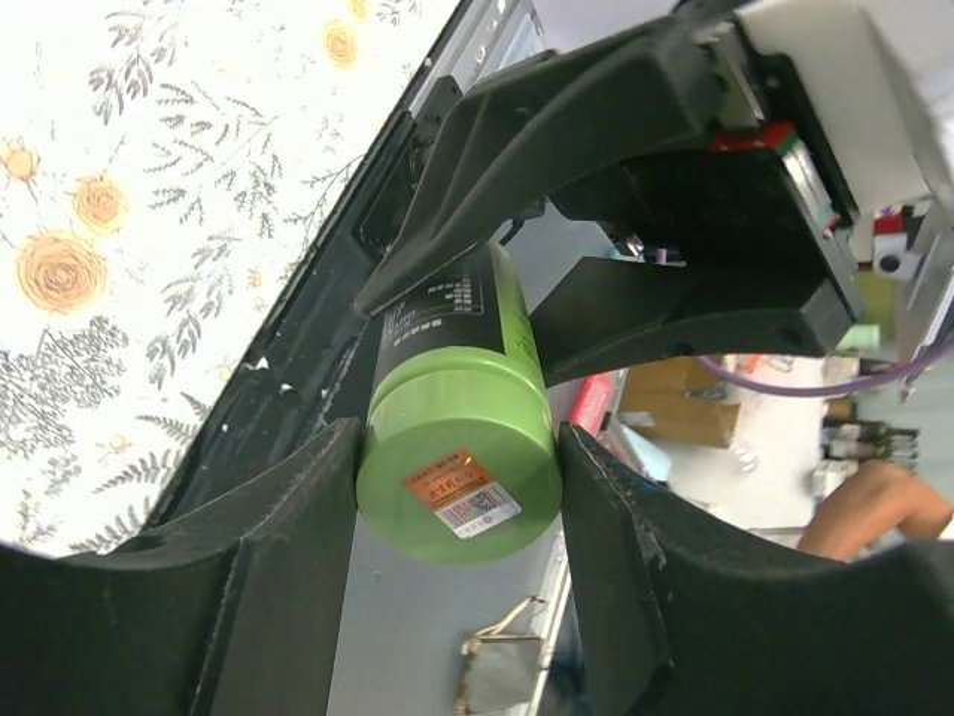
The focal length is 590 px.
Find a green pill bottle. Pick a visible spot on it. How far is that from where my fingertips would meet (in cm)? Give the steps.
Where the fingertips would meet: pixel (460, 434), depth ≈ 14.9 cm
Green pill bottle: pixel (458, 476), depth ≈ 13.3 cm
Forward = object depth - fingertip depth = 13.3 - 14.9 = -1.6 cm
Right of the fingertips ≈ 0.0 cm
Down from the fingertips ≈ 0.8 cm
Total distance = √(forward² + right² + down²) = √((-1.6)² + 0.0² + 0.8²) = 1.8 cm
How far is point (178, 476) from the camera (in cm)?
34.2
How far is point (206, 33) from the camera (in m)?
0.344
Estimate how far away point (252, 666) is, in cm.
7.3
